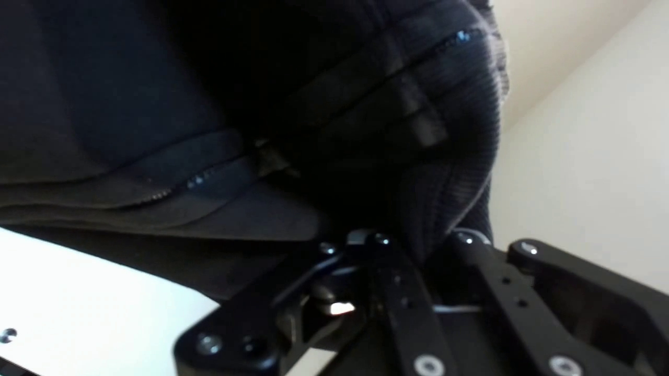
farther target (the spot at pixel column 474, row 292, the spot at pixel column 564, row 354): spot at pixel column 474, row 292
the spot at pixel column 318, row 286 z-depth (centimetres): 11.4
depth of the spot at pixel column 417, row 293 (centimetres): 9.4
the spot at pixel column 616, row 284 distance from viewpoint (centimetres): 10.4
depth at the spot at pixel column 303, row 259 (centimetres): 11.6
